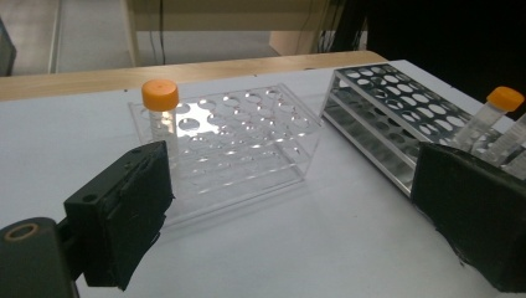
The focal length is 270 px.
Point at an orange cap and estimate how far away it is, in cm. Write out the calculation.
Pixel: (159, 90)
Opposite edges: (143, 95), (178, 95)
Span in the image = 178 − 143 = 35 px
True span ≈ 2.0 cm
Depth = focal length × true span ÷ span in the image = 270 × 2.0 ÷ 35 = 15.4 cm
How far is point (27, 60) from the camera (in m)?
1.650
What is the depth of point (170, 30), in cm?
142.8
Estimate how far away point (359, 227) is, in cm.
25.6
